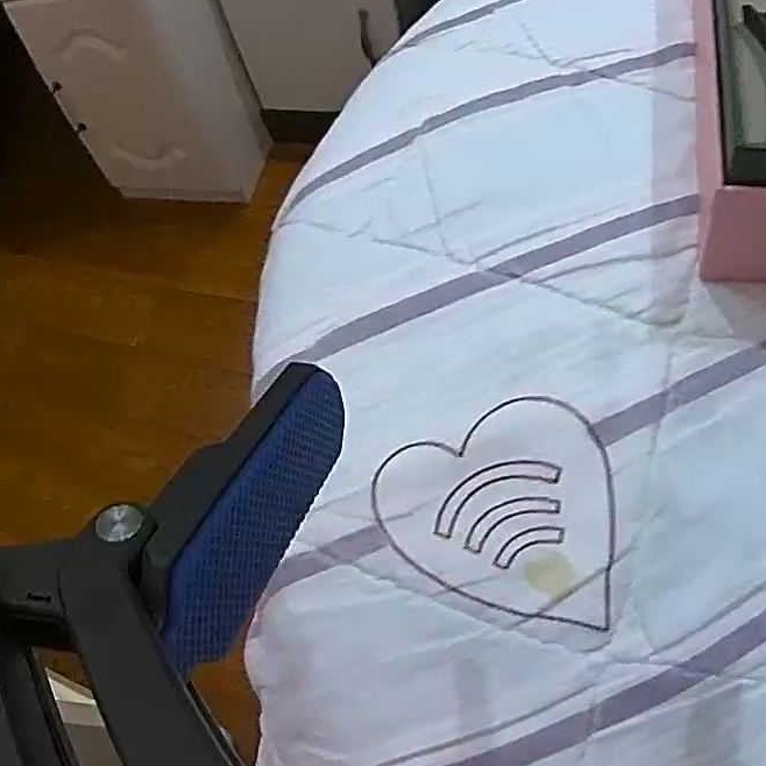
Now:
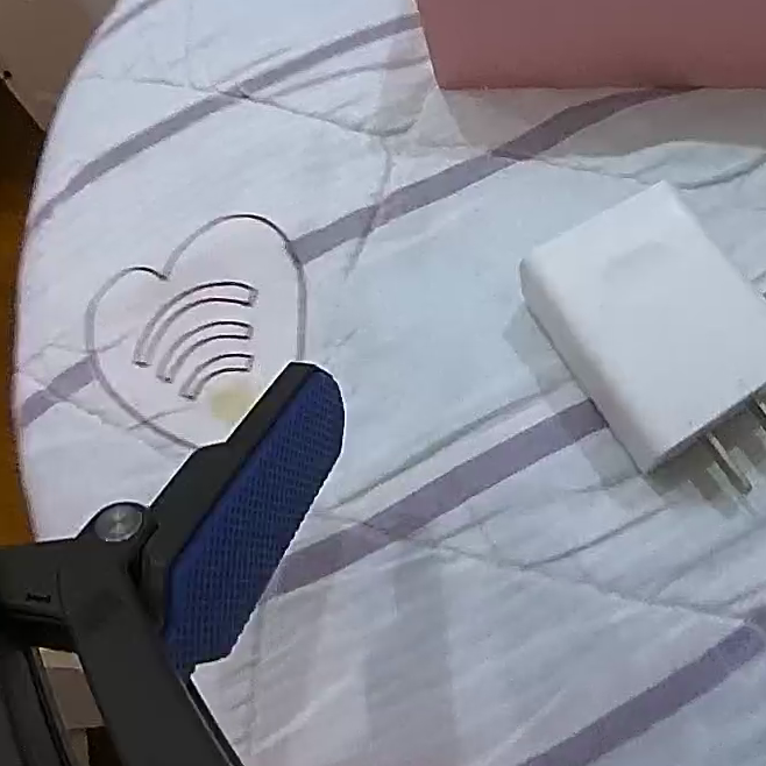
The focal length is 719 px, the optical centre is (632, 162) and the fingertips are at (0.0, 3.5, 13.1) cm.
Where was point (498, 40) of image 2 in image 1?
out of view
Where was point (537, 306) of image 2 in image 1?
out of view
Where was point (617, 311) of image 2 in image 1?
out of view
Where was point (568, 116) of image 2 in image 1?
out of view
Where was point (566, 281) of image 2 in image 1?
out of view
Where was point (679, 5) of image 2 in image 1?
out of view
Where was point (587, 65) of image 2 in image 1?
out of view
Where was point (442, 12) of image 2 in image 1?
[732, 226]
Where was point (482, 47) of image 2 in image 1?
[756, 254]
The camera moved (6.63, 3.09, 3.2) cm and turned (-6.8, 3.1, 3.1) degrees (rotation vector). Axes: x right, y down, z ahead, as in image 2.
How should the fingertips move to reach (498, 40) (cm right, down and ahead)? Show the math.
Same point in image 1: out of view, so can't triangulate
Depth ≈ 18.4 cm
Right of the camera = (x - centre x) * depth / focal length = (498 - 632) * 18.4 / 719 = -3.4 cm
Down from the camera = (y - centre y) * depth / focal length = (40 - 162) * 18.4 / 719 = -3.1 cm
Offset = (right, down, depth) - fingertips = (-3.4, -3.1, 18.4) - (0.0, 3.5, 13.1) = (-3.4, -6.6, 5.3) cm
Between the fingers? no
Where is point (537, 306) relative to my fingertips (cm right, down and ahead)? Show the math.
Same point in image 1: out of view, so can't triangulate
Depth ≈ 15.1 cm
Right of the camera = (x - centre x) * depth / focal length = (537 - 632) * 15.1 / 719 = -2.0 cm
Down from the camera = (y - centre y) * depth / focal length = (306 - 162) * 15.1 / 719 = 3.0 cm
Offset = (right, down, depth) - fingertips = (-2.0, 3.0, 15.1) - (0.0, 3.5, 13.1) = (-2.0, -0.5, 2.0) cm
Between the fingers? no
